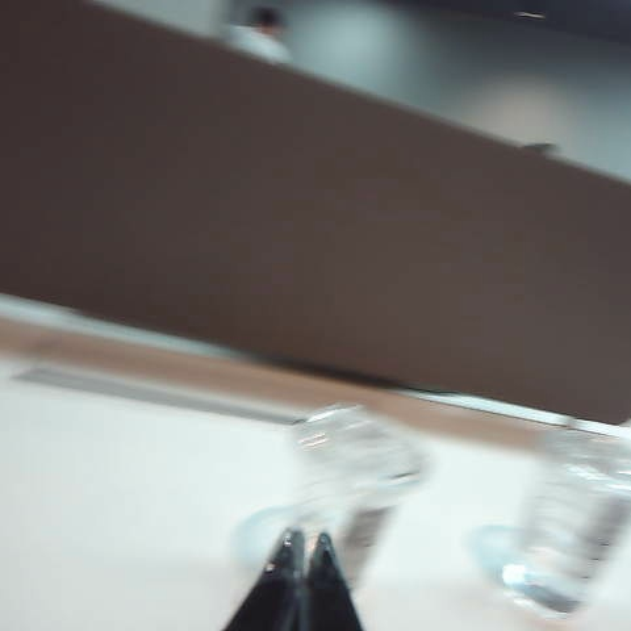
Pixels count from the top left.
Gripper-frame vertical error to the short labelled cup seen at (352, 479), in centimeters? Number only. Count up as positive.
-20.0
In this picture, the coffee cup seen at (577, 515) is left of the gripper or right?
right
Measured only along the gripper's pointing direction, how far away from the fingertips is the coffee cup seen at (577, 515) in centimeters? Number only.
25.3
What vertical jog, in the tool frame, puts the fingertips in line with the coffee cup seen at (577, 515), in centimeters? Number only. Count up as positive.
-26.3
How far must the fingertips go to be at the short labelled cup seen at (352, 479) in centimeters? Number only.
30.0
